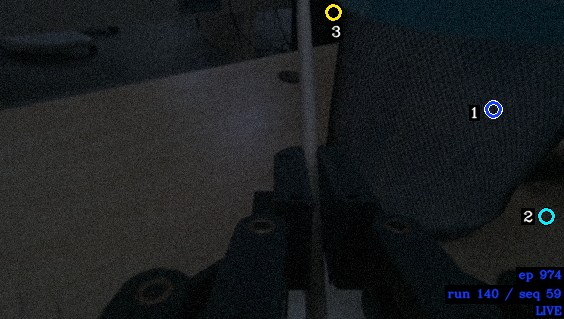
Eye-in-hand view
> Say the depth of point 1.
I'd estimate 22.5 cm.
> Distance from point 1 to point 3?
Around 141.6 cm, point to point.
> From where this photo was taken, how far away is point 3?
148.7 cm.
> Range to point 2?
Roughly 36.3 cm.
